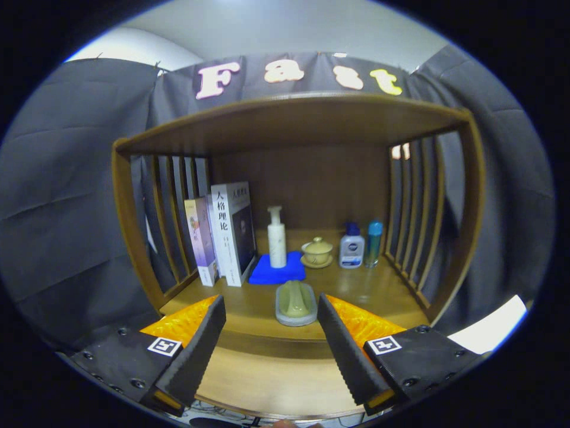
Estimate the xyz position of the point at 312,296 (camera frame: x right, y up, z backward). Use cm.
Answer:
(5.2, -17.0, -31.9)

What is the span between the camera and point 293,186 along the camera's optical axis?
1.810 ft

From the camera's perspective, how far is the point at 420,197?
342mm

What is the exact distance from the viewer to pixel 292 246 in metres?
0.589

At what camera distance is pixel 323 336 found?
0.249 m

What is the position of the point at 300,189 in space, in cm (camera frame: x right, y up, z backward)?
(4.4, 7.9, -55.1)

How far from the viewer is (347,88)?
803 millimetres

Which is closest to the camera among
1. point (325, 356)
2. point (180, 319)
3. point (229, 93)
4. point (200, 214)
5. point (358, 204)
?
point (180, 319)

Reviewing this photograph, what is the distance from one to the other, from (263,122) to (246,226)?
323 mm

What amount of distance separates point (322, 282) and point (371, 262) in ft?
0.505

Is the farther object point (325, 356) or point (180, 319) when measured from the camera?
point (325, 356)

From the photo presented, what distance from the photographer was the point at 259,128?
291mm

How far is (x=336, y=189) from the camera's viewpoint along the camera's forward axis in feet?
1.742

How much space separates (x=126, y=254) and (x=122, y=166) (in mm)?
687

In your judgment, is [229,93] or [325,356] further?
[229,93]

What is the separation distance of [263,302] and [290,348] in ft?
0.458

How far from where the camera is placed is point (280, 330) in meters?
0.271

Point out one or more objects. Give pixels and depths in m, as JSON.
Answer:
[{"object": "wooden countertop", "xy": [364, 291], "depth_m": 0.362}, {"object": "white pump bottle", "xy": [276, 238], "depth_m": 0.496}]
